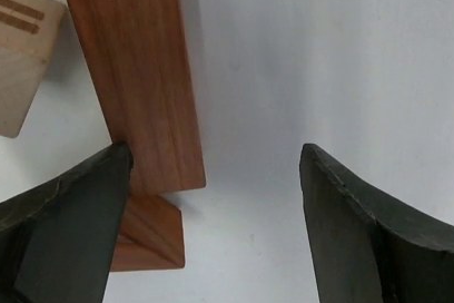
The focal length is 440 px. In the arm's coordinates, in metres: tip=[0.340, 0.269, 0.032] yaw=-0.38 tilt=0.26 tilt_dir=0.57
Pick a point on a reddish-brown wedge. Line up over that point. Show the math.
Reddish-brown wedge: at (148, 240)
Spot straight below the gripper: (207, 116)
Gap right in the picture ≈ -0.027 m
Gap up in the picture ≈ -0.038 m
Picture right, in the arm's axes = (cos(yaw), sin(yaw)) = (cos(-0.38), sin(-0.38)) = (0.929, -0.371)
Picture up, in the arm's axes = (-sin(yaw), cos(yaw)) = (0.371, 0.929)
Move = gap right × picture right + gap up × picture up = -0.027 × (0.929, -0.371) + (-0.038) × (0.371, 0.929) = (-0.039, -0.025) m
New position = tip + move = (0.340, 0.269) + (-0.039, -0.025) = (0.301, 0.244) m
Length of the move = √((-0.039)² + (-0.025)²) = 0.046 m
Lined up before the move (within 0.02 m)? 0.046 ≥ 0.02, so no
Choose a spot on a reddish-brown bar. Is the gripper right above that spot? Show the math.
Reddish-brown bar: at (137, 67)
Spot straight below the gripper: (207, 116)
Gap right in the picture ≈ -0.021 m
Gap up in the picture ≈ 0.035 m
Picture right, in the arm's axes = (cos(yaw), sin(yaw)) = (cos(-0.38), sin(-0.38)) = (0.929, -0.371)
Picture up, in the arm's axes = (-sin(yaw), cos(yaw)) = (0.371, 0.929)
Move = gap right × picture right + gap up × picture up = -0.021 × (0.929, -0.371) + 0.035 × (0.371, 0.929) = (-0.007, 0.040) m
New position = tip + move = (0.340, 0.269) + (-0.007, 0.040) = (0.333, 0.309) m
Length of the move = √((-0.007)² + 0.040²) = 0.041 m
Lined up (within 0.02 m)? 0.041 ≥ 0.02, so no
